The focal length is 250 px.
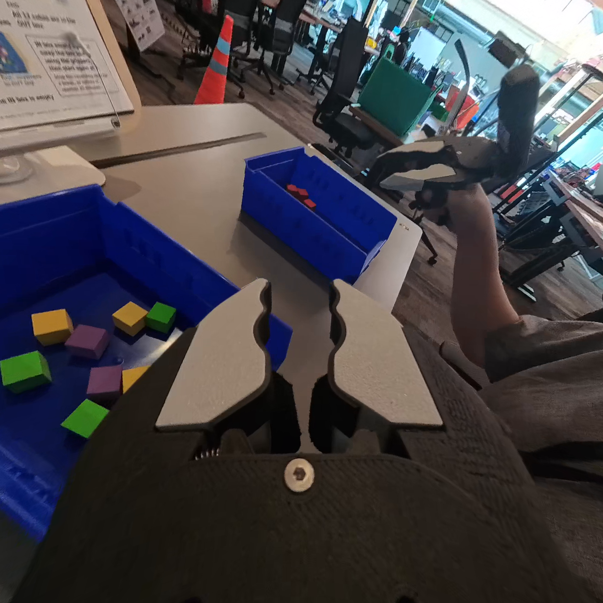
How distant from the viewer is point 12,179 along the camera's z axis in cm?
35.3

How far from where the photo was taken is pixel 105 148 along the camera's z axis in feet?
1.563

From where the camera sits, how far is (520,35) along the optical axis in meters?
4.337

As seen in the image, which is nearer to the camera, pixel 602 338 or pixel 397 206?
pixel 602 338

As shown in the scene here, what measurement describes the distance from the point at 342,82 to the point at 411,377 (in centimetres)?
261.4

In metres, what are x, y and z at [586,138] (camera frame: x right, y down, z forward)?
(4.741, -2.712, 4.213)

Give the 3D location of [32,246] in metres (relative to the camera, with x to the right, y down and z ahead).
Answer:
(-0.282, -0.058, 0.266)

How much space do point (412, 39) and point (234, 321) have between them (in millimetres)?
6776

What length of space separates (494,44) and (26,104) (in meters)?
3.002

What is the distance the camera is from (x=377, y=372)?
0.076 meters

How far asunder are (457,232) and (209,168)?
20.57 inches

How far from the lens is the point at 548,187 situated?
2.846m

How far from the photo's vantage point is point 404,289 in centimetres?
193.4

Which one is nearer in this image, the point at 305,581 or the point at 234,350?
the point at 305,581

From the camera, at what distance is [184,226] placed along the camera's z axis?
44.2 cm

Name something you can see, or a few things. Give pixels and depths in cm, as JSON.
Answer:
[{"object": "blue bin", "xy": [182, 266], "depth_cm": 29.7}, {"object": "orange cone", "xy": [217, 62], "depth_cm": 171.6}]

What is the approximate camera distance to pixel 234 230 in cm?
48.7

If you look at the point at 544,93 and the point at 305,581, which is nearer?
the point at 305,581
